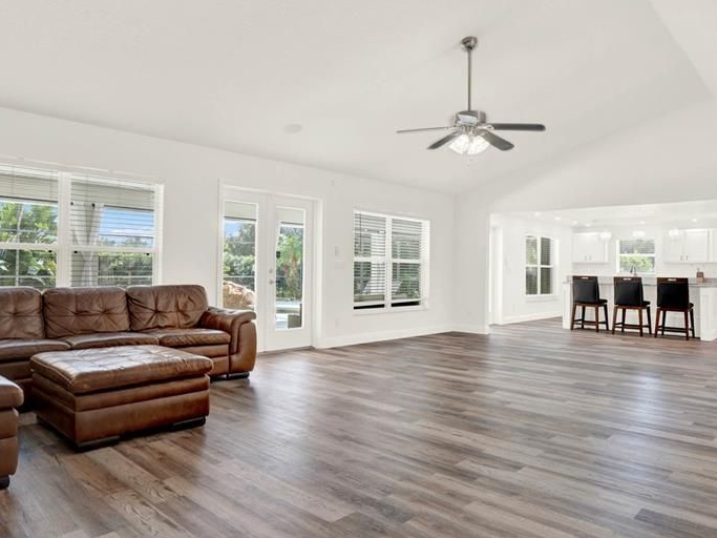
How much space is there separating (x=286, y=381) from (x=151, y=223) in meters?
2.34

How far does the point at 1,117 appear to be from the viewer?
4.71m

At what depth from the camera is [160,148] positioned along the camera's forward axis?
573 cm

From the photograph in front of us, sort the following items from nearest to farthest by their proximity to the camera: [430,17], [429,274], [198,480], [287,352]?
1. [198,480]
2. [430,17]
3. [287,352]
4. [429,274]

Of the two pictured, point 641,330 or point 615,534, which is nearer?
point 615,534

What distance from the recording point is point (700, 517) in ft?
7.30

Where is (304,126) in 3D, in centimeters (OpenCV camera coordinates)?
(-60, -159, 598)

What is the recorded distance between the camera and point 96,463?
283 centimetres

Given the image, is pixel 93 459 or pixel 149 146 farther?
pixel 149 146

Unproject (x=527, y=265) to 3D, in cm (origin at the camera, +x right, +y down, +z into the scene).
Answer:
(379, -6, 1169)

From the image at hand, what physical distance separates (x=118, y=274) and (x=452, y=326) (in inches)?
232

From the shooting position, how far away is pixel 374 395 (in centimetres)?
446

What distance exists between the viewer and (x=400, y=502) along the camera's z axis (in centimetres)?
236

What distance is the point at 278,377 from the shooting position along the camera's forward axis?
5.22 metres

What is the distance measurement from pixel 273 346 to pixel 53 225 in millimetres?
2929

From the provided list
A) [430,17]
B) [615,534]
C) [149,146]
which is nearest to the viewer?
[615,534]

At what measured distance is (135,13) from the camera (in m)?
3.76

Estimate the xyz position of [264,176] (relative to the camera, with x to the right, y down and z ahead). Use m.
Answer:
(-1.19, -1.16, 6.65)

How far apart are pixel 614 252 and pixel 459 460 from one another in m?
10.8

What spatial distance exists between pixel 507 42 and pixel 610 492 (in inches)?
162

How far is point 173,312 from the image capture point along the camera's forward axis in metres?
5.31

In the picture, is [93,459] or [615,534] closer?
[615,534]

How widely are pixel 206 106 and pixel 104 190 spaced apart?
137cm
